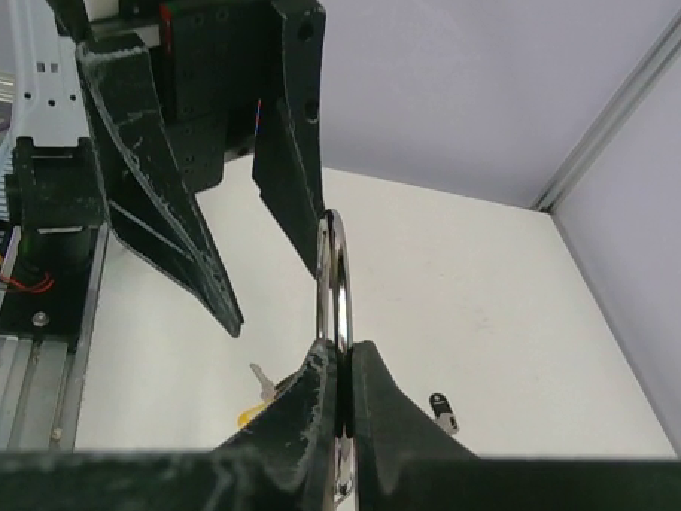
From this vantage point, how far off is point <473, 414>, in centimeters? 64.7 centimeters
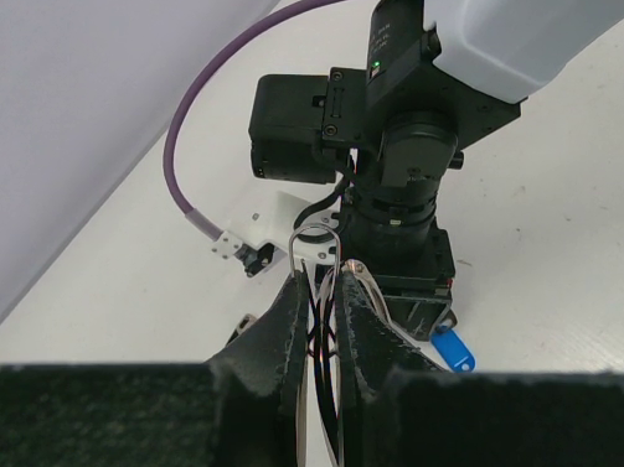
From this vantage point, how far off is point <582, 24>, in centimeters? 16.5 centimeters
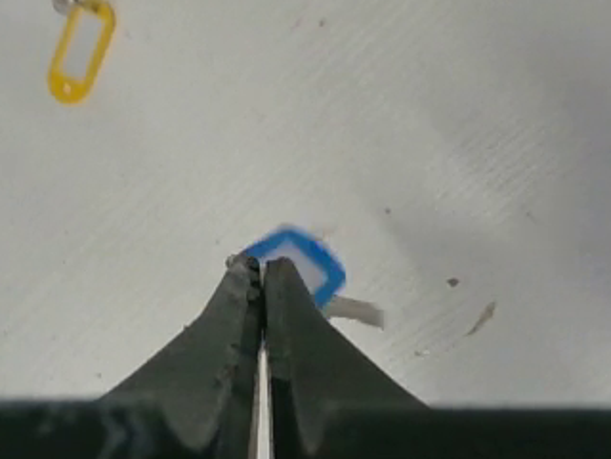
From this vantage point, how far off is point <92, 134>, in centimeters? 32.4 centimeters
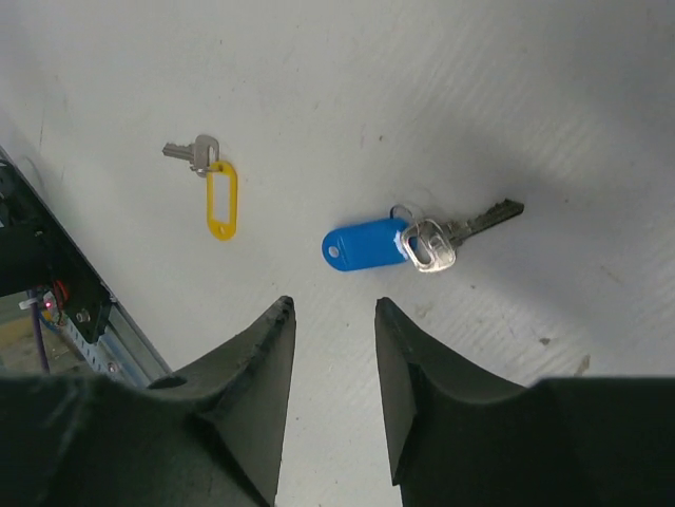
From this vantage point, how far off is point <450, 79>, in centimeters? 16.3 centimeters
